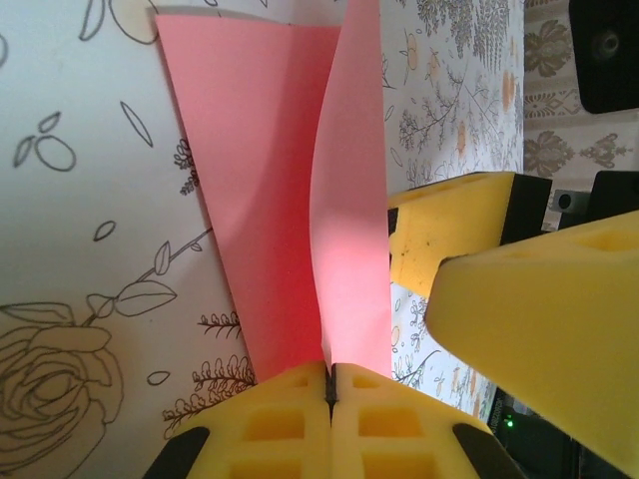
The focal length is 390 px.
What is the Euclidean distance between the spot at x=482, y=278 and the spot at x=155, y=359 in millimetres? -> 62 mm.
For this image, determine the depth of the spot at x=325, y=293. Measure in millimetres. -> 108 mm.
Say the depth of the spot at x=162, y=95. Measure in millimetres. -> 71 mm.
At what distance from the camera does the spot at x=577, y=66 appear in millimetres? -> 128 mm.
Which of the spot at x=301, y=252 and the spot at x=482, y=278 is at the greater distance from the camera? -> The spot at x=301, y=252.
